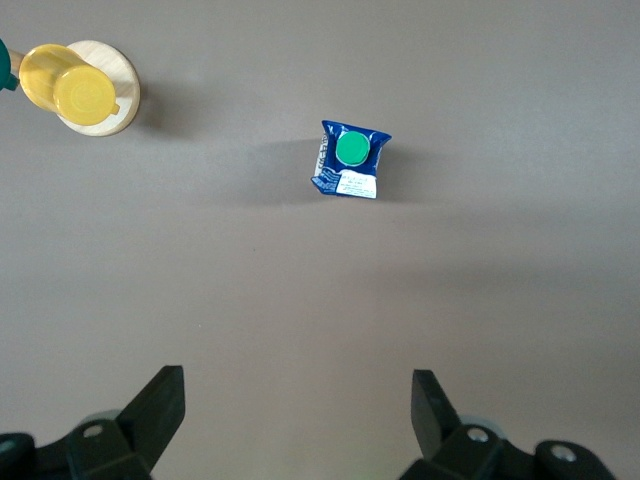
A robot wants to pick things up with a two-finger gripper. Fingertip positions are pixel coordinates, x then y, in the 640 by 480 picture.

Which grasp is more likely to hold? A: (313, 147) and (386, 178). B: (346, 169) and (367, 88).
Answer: A

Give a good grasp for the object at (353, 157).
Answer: [[314, 155], [385, 170]]

